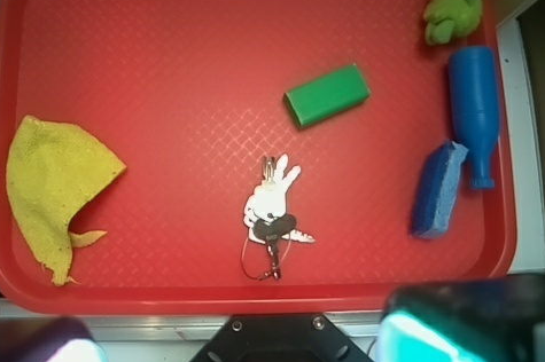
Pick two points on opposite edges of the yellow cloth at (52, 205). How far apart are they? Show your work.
True size ≈ 11.6 cm
Edge pixels: (37, 259), (77, 126)
Size in the image = √((77 − 37)² + (259 − 126)²) = 139 px
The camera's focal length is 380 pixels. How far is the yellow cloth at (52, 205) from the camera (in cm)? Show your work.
Distance = focal length × true size / size in the image = 380 × 11.6 / 139 = 31.7 cm
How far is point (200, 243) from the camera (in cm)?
31.3
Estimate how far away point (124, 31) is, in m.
0.329
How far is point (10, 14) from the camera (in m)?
0.320
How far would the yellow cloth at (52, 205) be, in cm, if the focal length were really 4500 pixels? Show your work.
Distance = focal length × true size / size in the image = 4500 × 11.6 / 139 = 375.5 cm
